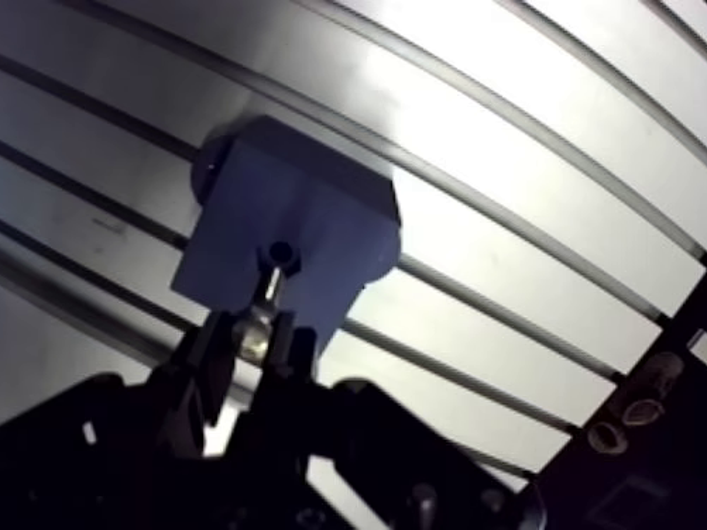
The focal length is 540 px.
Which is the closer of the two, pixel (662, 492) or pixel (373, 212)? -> pixel (373, 212)
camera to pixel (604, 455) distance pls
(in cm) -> 159.4 cm
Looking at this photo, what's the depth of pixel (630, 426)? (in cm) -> 153.4 cm
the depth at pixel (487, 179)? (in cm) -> 27.7 cm
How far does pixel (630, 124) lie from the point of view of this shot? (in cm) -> 26.1 cm
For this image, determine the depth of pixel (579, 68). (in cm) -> 25.1 cm
